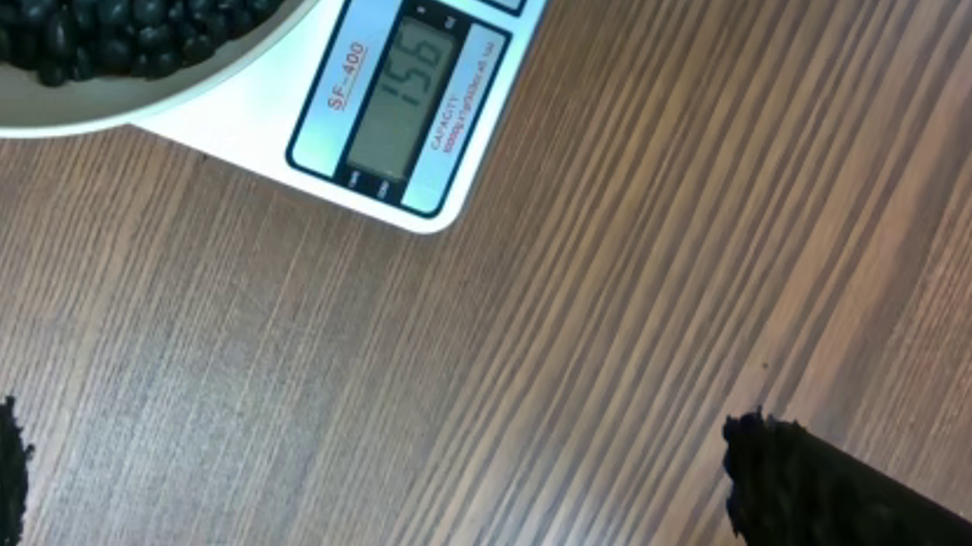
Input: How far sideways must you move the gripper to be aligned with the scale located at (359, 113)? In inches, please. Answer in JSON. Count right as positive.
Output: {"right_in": -0.4}
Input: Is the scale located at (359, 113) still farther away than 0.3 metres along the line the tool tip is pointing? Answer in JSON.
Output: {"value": false}
